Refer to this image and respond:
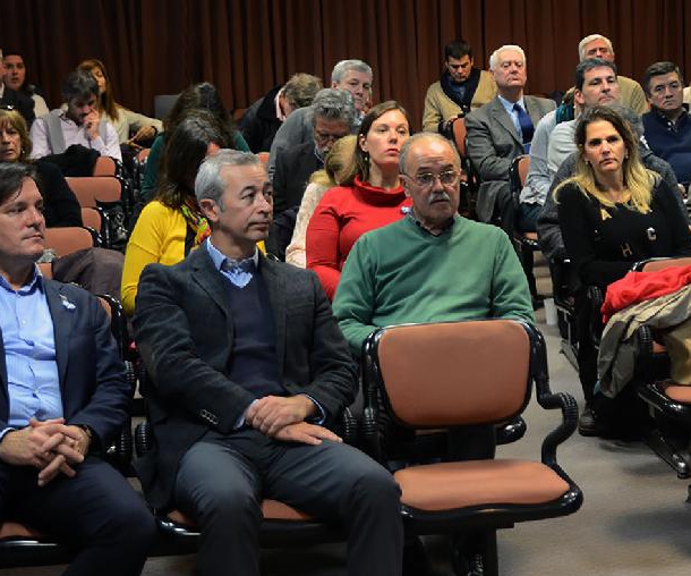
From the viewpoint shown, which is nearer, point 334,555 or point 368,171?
point 334,555

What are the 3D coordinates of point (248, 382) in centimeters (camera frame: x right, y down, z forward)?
(-24, 23, 317)

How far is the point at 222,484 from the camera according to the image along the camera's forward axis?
2834 millimetres

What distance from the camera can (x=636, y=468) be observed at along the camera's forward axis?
4.25 m

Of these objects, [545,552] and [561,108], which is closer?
[545,552]

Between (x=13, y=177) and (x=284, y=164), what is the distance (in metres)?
2.29

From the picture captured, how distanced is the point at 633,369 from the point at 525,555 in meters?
0.67

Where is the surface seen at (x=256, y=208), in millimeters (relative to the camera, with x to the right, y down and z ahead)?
(-222, -199, 3265)

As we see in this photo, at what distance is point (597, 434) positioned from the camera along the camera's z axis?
4606 millimetres

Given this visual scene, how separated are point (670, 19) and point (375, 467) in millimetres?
8891

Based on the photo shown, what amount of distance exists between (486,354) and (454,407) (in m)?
0.16

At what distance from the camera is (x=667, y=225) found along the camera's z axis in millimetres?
4552

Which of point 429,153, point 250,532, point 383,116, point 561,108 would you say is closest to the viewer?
point 250,532

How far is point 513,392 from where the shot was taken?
10.6 feet

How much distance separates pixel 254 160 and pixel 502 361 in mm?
809

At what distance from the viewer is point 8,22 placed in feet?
33.2

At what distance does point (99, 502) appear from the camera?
2901 millimetres

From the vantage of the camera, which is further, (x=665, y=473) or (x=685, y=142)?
(x=685, y=142)

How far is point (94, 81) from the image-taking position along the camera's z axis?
7.47m

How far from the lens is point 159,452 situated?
3.08 m

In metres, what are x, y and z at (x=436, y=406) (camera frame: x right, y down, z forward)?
(0.23, 0.29, 3.23)

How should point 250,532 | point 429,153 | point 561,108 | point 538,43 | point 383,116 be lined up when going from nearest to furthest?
point 250,532 < point 429,153 < point 383,116 < point 561,108 < point 538,43

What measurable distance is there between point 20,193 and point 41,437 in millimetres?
646
